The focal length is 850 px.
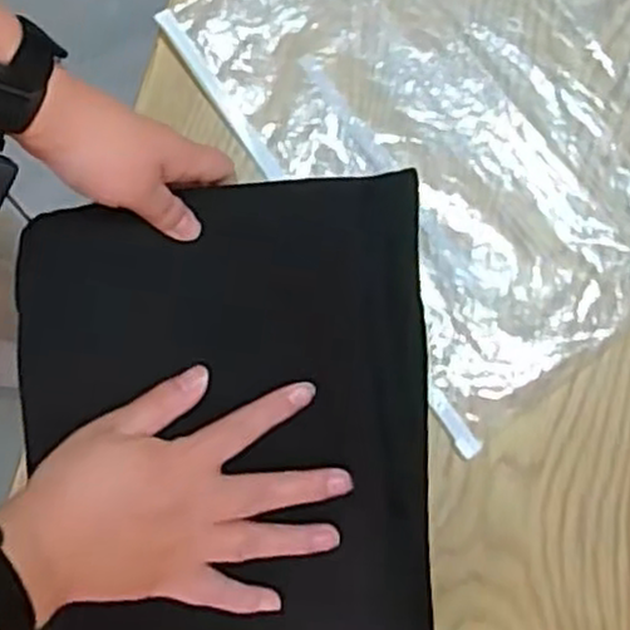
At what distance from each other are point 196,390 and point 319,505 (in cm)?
8.9

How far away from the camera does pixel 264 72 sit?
52.9 cm

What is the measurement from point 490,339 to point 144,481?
211mm

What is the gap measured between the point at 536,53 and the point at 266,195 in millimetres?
201

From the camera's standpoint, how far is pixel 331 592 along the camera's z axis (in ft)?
1.61

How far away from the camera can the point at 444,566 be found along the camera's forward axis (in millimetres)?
509

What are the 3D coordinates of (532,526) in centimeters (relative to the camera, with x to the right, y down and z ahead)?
(12.4, 11.6, 51.2)

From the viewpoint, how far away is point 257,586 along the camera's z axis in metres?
0.48

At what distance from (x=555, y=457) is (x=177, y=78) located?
32.7 centimetres

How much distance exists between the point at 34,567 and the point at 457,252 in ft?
0.93

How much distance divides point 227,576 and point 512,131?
30.5 cm

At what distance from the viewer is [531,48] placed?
532 mm

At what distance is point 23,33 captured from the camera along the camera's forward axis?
0.39m

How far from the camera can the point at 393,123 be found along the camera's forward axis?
1.737ft

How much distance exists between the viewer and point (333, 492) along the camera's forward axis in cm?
46.4

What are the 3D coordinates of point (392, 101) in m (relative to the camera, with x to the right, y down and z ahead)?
(0.050, -0.137, 0.530)

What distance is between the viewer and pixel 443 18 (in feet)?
1.75

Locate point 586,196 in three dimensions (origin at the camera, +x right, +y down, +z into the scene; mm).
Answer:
(169, -75, 523)
